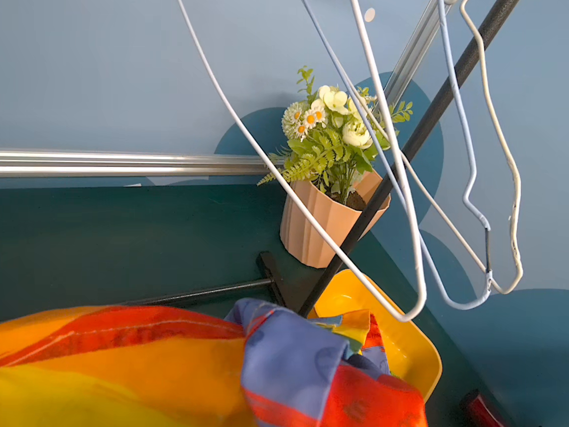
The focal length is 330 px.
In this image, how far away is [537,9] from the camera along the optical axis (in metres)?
0.553

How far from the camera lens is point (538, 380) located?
597mm

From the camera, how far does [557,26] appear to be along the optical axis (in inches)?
20.89

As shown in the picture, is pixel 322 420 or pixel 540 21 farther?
pixel 540 21

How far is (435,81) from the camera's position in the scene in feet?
2.333

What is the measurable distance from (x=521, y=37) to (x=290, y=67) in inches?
16.83

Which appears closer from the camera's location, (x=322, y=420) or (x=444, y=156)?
(x=322, y=420)

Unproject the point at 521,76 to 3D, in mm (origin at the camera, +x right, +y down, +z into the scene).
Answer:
(433, -234, 579)

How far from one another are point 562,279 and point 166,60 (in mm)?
768

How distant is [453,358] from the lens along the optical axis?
668mm

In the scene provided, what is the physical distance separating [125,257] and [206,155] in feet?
0.860

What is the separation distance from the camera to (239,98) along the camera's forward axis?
0.675 m

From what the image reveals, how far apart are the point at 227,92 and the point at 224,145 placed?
0.113 m

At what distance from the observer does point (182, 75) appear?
1.953 feet

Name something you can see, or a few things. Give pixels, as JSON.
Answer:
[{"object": "cloth", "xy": [111, 392]}]

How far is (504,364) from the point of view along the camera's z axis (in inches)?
25.35

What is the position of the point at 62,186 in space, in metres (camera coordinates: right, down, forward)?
(-0.371, -0.041, 0.600)
